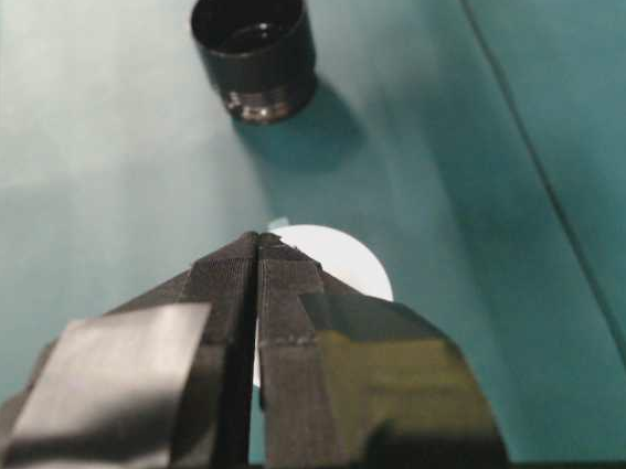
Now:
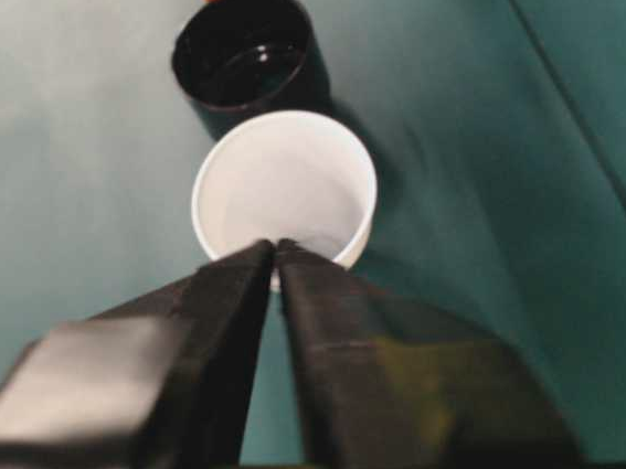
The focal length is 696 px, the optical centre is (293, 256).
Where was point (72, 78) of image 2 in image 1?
[98, 154]
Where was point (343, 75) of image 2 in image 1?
[361, 183]
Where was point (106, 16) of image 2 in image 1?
[137, 98]
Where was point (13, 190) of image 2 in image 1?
[29, 257]
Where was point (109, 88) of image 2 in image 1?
[134, 169]
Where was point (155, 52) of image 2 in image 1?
[181, 139]
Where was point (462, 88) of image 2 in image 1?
[473, 209]
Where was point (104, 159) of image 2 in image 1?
[122, 237]
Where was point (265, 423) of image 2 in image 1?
out of view
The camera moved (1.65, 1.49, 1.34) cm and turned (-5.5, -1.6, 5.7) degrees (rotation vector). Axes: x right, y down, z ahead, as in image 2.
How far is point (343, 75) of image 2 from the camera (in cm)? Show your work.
Same point in image 1: (361, 183)
Lens distortion: small
Corrected for the turn = (361, 183) rotated by (5.5, 1.6, -5.7) degrees = (371, 107)
Shift in y = 107 − 75 = 32 px
Pixels from centre = 107 − 256 = -149 px
Depth = (focal length × move down − pixels from centre × move ahead) ÷ shift = (696 × 1.49 − (-149) × 1.34) ÷ 32 = (1037.04 − (-199.66)) ÷ 32 = 1236.7 ÷ 32 = 38.6 cm
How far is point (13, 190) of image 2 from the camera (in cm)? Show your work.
Same point in image 1: (29, 257)
Lens distortion: small
Corrected for the turn = (29, 257) rotated by (5.5, 1.6, -5.7) degrees = (48, 216)
Shift in x = 48 − 13 = 35 px
Pixels from centre = 48 − 293 = -245 px
Depth = (focal length × move right − pixels from centre × move ahead) ÷ shift = (696 × 1.65 − (-245) × 1.34) ÷ 35 = (1148.4 − (-328.3)) ÷ 35 = 1476.7 ÷ 35 = 42.2 cm
